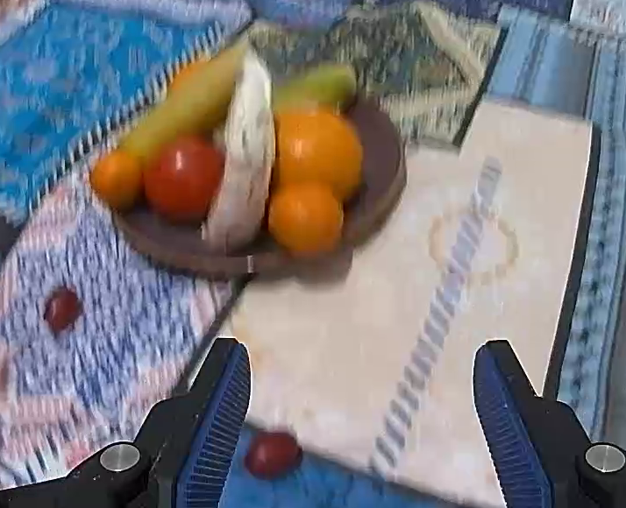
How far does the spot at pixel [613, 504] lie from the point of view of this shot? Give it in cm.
6.2 centimeters
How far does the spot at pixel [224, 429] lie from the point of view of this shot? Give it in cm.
9.7 centimeters
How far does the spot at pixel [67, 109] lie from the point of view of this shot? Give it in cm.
41.6 centimeters
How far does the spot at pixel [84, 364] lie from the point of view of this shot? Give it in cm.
27.3 centimeters
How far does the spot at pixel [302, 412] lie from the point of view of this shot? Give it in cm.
25.5 centimeters
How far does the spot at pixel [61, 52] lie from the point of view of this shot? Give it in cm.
44.8 centimeters
